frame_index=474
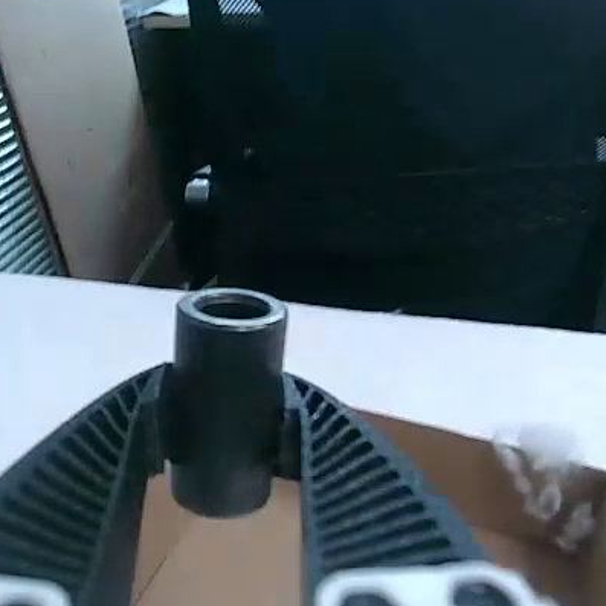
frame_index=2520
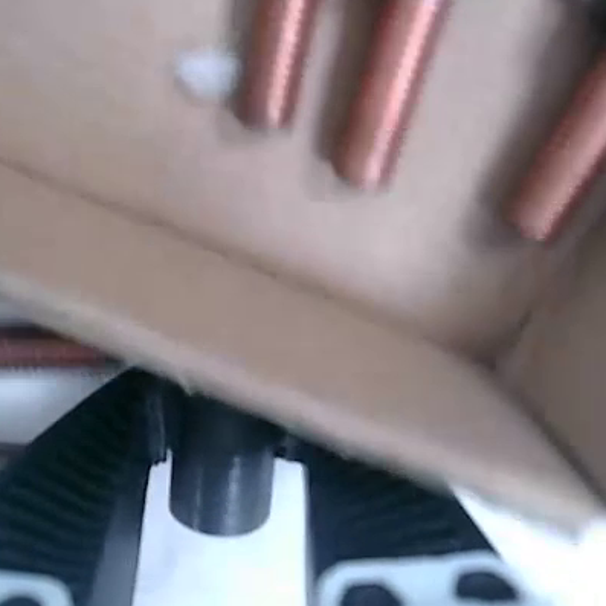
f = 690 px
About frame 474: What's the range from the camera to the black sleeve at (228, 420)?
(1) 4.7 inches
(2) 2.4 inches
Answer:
1
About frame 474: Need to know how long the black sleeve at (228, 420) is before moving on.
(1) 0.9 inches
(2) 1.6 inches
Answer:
2
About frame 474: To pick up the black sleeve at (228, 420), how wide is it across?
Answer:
0.8 inches.
